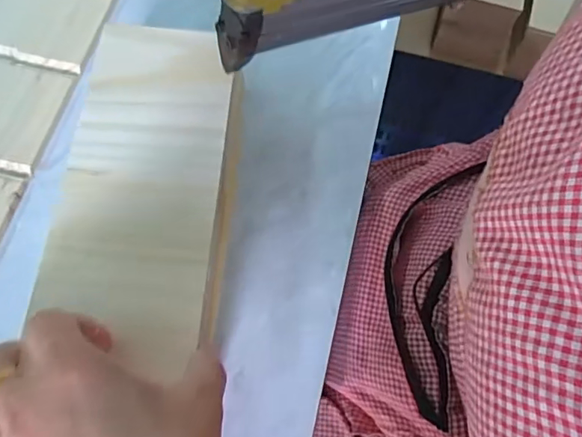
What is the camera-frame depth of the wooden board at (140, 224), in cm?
31.8
